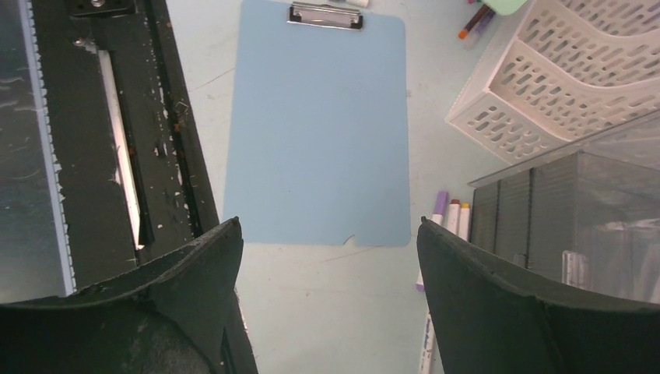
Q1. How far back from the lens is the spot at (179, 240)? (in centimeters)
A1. 35.8 cm

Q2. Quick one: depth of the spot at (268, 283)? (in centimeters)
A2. 36.6 cm

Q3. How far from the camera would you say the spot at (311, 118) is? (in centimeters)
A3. 41.1 cm

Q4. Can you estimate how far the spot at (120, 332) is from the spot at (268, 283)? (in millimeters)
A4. 316 mm

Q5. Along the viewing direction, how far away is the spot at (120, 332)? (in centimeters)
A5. 6.2 cm

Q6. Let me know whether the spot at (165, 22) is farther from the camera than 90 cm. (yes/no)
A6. no

